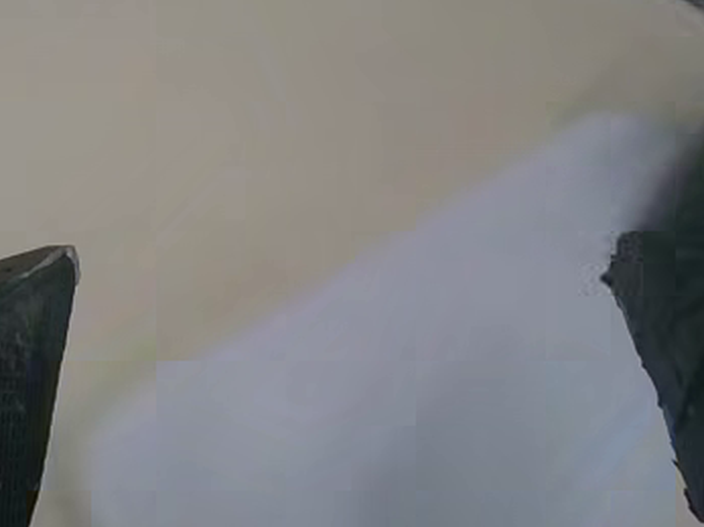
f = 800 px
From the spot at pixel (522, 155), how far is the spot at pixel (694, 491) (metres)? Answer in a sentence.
The vector from the spot at pixel (522, 155) to the spot at pixel (694, 491) has a length of 0.190 metres.

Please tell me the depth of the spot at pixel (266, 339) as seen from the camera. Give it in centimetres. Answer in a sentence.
The spot at pixel (266, 339) lies at roughly 20.4 centimetres from the camera.

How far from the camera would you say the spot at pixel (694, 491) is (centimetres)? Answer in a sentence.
From where the picture was taken, the spot at pixel (694, 491) is about 8.9 centimetres away.

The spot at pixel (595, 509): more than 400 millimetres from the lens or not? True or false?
false

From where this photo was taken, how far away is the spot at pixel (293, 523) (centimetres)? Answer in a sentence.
The estimated depth of the spot at pixel (293, 523) from the camera is 17.9 centimetres.

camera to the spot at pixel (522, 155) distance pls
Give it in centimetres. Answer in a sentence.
The spot at pixel (522, 155) appears at a camera distance of 26.8 centimetres.

